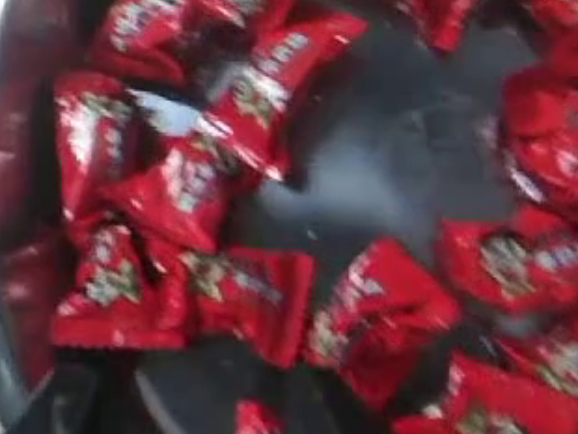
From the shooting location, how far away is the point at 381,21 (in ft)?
0.80

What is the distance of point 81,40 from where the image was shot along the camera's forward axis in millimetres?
239

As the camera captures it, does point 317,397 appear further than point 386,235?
No

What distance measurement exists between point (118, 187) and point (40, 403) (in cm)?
12.6

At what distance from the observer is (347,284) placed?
227 mm

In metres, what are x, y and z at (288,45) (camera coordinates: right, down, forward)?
(0.000, -0.044, 0.234)

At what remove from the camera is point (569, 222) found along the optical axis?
8.71 inches

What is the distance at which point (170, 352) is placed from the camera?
0.23 meters

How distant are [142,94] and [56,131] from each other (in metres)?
0.03

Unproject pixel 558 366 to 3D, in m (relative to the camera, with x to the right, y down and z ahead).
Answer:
(0.059, 0.033, 0.212)

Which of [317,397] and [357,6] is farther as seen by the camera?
[357,6]

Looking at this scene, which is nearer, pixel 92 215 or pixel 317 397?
pixel 317 397

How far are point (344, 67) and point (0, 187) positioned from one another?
93mm

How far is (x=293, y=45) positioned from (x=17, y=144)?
0.243 feet

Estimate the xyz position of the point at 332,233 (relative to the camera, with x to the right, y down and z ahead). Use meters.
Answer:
(0.011, 0.004, 0.235)

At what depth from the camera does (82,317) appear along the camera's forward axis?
22.1cm

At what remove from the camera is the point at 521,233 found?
0.713ft

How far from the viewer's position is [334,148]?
0.783 ft

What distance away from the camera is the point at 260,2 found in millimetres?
235

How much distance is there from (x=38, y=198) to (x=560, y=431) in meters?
0.13

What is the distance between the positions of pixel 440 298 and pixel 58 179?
0.326 feet
